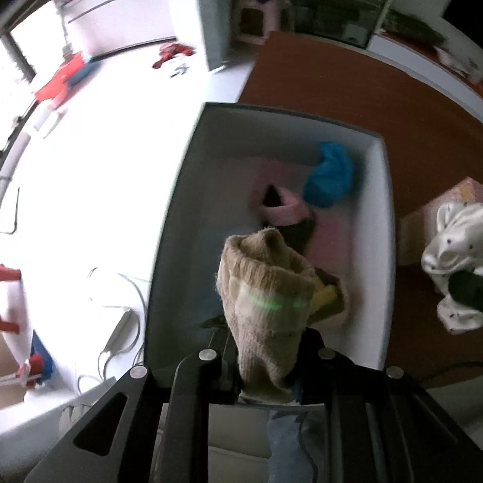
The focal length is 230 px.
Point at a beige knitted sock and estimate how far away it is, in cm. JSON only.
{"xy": [265, 284], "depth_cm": 6.4}
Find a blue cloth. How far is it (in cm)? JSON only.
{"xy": [329, 181], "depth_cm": 24.8}
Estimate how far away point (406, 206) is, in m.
0.304
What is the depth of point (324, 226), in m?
0.272
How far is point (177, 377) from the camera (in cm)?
6.5
